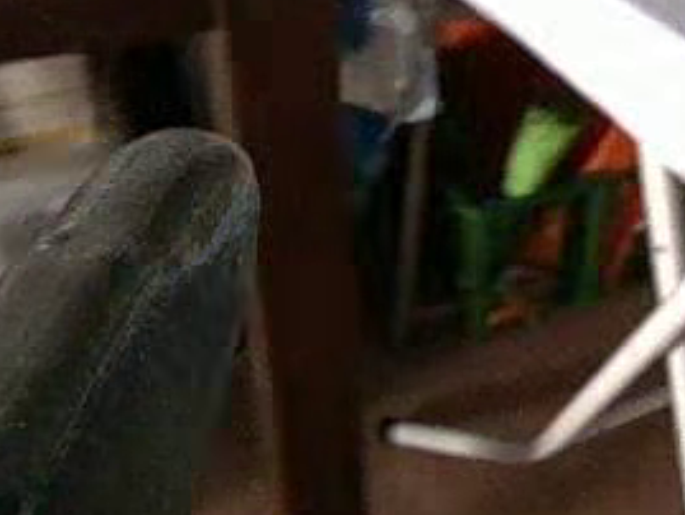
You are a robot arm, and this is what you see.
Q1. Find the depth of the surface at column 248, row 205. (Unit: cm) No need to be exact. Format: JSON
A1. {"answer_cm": 10}

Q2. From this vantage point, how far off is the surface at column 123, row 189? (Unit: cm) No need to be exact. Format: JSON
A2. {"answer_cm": 9}

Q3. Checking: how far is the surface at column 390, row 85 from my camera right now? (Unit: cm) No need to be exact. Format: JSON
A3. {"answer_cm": 84}

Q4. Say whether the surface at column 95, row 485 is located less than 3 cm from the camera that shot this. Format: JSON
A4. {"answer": false}

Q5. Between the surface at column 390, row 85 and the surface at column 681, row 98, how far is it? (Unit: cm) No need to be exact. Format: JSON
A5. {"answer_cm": 55}

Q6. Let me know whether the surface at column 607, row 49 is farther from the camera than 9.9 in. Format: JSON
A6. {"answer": true}

